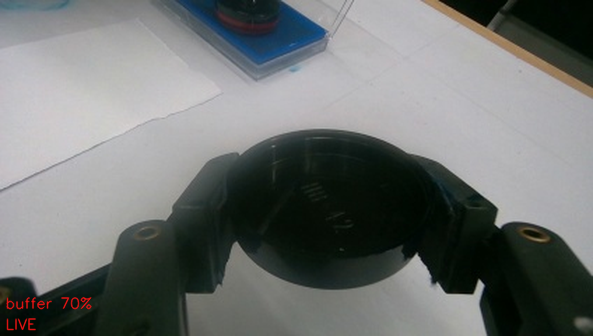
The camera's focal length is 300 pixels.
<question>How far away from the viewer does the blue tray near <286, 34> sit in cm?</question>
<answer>25.1 cm</answer>
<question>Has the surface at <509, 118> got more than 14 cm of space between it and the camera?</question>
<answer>yep</answer>
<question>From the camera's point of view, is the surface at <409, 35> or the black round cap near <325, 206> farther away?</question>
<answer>the surface at <409, 35></answer>
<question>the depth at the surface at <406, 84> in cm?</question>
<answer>27.3 cm</answer>
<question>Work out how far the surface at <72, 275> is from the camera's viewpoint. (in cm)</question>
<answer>12.8 cm</answer>
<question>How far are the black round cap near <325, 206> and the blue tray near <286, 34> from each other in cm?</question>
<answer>19.5 cm</answer>
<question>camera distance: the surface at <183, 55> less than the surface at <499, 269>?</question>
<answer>nope</answer>
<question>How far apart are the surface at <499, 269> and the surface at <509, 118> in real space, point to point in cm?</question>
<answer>26.8 cm</answer>
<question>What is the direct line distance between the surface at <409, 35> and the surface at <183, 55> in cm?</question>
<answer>24.3 cm</answer>
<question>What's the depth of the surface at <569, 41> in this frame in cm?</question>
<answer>129.8 cm</answer>
